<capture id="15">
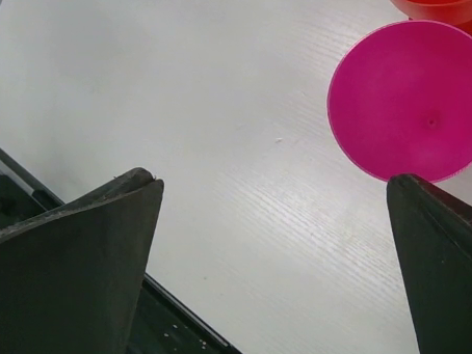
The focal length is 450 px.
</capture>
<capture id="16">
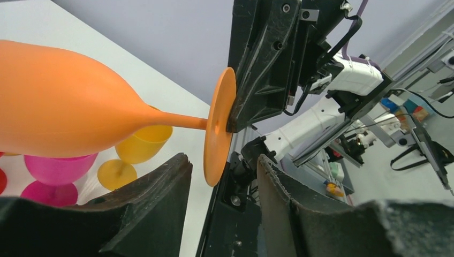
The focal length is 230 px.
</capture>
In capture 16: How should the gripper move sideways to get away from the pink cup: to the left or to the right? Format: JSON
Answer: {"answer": "right"}
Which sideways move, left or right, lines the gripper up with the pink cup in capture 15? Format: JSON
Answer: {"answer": "right"}
